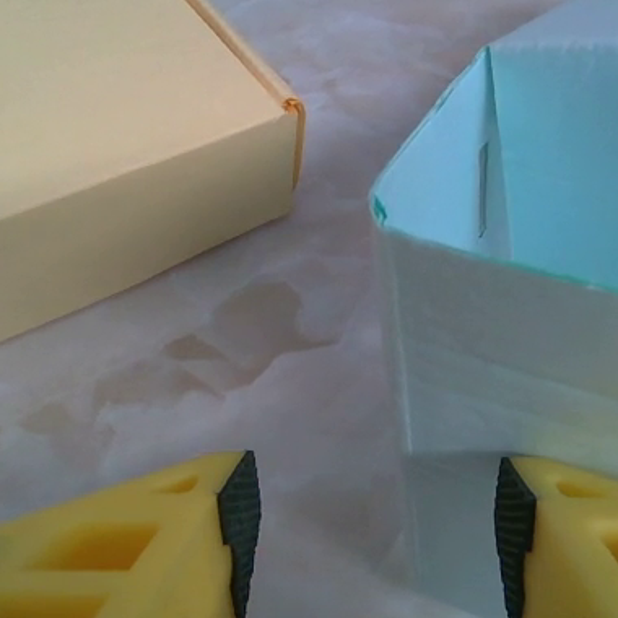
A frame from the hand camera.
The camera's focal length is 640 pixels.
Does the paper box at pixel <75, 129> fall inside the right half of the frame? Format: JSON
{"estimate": "no"}
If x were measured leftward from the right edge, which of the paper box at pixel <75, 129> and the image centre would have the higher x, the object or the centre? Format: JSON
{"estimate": "the object"}
